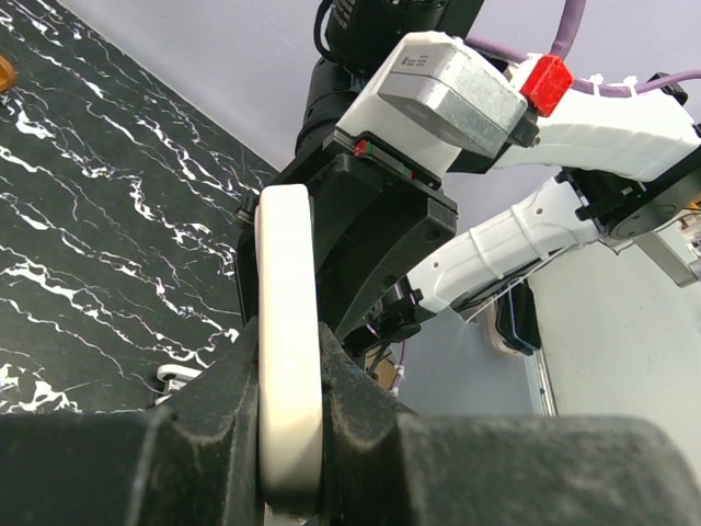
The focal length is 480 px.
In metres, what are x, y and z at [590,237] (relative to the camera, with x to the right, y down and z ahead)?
(0.233, -0.025, 0.491)

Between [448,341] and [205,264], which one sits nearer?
[205,264]

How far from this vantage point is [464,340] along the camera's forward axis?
888 mm

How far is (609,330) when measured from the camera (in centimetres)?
214.7

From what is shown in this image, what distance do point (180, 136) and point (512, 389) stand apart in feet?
2.39

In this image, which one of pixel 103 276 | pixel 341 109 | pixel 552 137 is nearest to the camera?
pixel 341 109

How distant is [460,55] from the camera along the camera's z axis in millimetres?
173

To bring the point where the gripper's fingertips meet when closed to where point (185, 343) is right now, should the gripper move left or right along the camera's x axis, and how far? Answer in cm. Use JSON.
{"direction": "left", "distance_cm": 15.5}

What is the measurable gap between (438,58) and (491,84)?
21 millimetres

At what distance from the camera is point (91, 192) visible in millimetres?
500

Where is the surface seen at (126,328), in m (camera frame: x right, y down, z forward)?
(-0.223, 0.065, 0.447)

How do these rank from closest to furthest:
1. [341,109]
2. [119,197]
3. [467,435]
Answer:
1. [467,435]
2. [341,109]
3. [119,197]

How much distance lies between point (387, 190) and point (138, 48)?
637mm

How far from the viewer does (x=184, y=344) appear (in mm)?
484

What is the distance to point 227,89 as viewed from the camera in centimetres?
73.3

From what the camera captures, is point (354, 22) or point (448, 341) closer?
point (354, 22)

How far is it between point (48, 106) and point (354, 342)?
1.550 feet

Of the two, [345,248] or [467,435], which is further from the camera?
[345,248]

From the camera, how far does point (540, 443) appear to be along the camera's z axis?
0.114 feet

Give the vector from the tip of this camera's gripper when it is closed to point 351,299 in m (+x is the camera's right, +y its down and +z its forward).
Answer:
(0.019, -0.001, 0.090)

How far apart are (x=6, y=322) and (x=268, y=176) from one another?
0.45 metres

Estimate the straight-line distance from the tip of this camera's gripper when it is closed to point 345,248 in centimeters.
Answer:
10.7

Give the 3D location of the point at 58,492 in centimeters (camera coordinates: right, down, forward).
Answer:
(-1.9, 1.5, 2.9)

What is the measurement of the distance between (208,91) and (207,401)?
74.4 cm

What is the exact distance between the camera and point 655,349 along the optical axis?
6.585ft

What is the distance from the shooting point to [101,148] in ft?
1.77

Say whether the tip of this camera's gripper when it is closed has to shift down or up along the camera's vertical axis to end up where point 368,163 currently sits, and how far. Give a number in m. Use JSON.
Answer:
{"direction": "up", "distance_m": 0.063}
